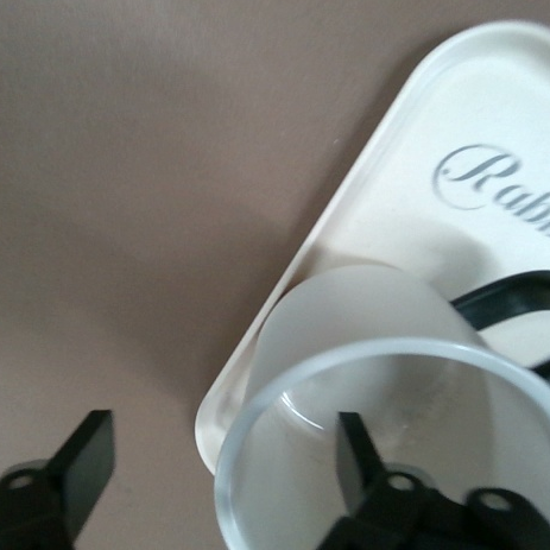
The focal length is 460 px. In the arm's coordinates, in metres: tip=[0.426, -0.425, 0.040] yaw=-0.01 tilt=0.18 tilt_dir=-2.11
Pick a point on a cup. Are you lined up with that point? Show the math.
Cup: pixel (361, 339)
Going straight down, the gripper lands at: (238, 386)
Error right in the image ≈ 0.041 m
Error up in the image ≈ 0.055 m
Image right, in the arm's axes = (cos(yaw), sin(yaw)) = (cos(-0.01), sin(-0.01)) = (1.000, -0.010)
Image up, in the arm's axes = (-sin(yaw), cos(yaw)) = (0.010, 1.000)
Move = error right × image right + error up × image up = 0.041 × (1.000, -0.010) + 0.055 × (0.010, 1.000) = (0.042, 0.055) m
Target = tip + move = (0.426, -0.425) + (0.042, 0.055) = (0.468, -0.370) m
Distance to move = √(0.042² + 0.055²) = 0.069 m
Lined up (within 0.02 m)? 0.069 ≥ 0.02, so no
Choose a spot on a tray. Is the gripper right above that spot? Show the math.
Tray: pixel (491, 175)
Going straight down, the gripper lands at: (238, 386)
Error right in the image ≈ 0.100 m
Error up in the image ≈ 0.091 m
Image right, in the arm's axes = (cos(yaw), sin(yaw)) = (cos(-0.01), sin(-0.01)) = (1.000, -0.010)
Image up, in the arm's axes = (-sin(yaw), cos(yaw)) = (0.010, 1.000)
Move = error right × image right + error up × image up = 0.100 × (1.000, -0.010) + 0.091 × (0.010, 1.000) = (0.101, 0.090) m
Target = tip + move = (0.426, -0.425) + (0.101, 0.090) = (0.527, -0.335) m
Distance to move = √(0.101² + 0.090²) = 0.135 m
Lined up (within 0.02 m)? 0.135 ≥ 0.02, so no
